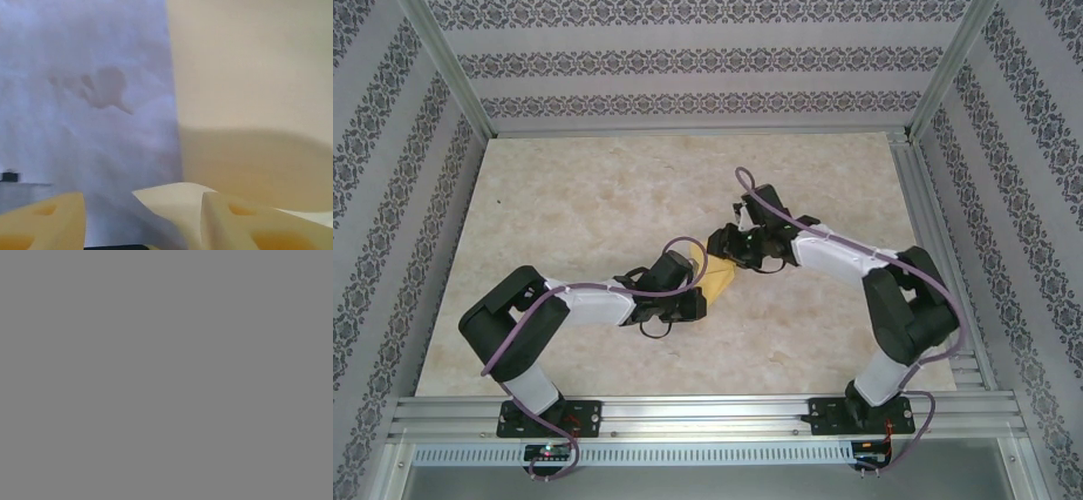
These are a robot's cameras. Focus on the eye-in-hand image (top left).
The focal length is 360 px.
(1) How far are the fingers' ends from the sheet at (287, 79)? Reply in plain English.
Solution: Estimated at 3.3 in.
